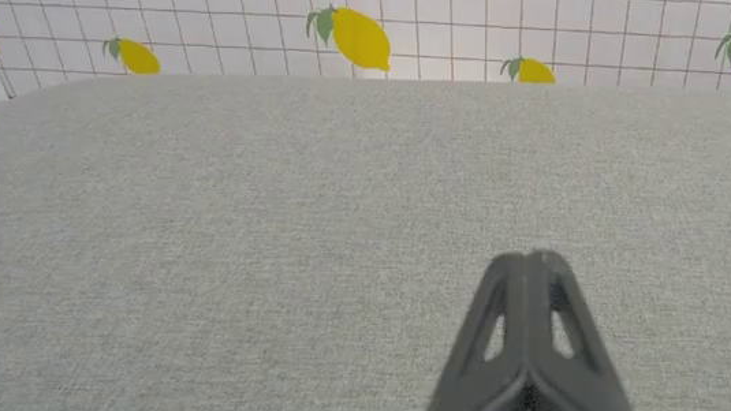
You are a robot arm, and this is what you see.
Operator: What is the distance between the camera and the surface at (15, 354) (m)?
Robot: About 0.280 metres from the camera.
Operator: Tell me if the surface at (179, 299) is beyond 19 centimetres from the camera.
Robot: yes
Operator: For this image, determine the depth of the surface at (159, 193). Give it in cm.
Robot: That's 36.4 centimetres.
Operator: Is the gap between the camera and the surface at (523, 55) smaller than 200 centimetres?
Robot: yes
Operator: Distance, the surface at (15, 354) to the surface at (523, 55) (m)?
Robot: Roughly 0.819 metres.
